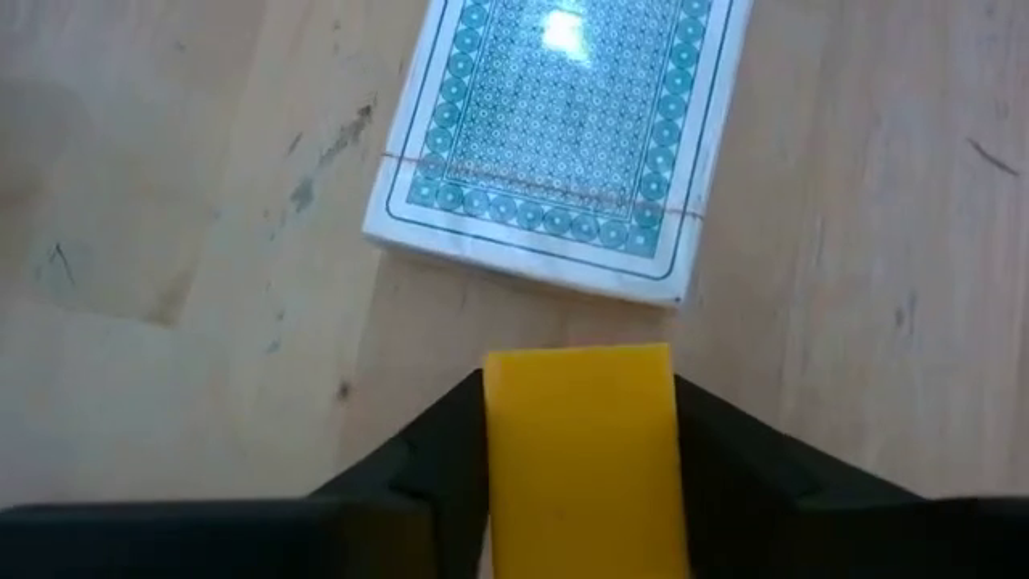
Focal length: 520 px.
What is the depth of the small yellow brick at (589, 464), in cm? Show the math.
Real size: about 3.0 cm
Opposite edges: (490, 470), (679, 460)
Size in the image = sqrt((679 - 490)^2 + (470 - 460)^2) = 189 px
Distance from the camera = focal length * real size / size in the image = 520 * 3.0 / 189 = 8.3 cm
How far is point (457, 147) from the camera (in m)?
0.11
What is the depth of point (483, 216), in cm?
10.3
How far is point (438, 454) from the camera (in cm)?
6.9
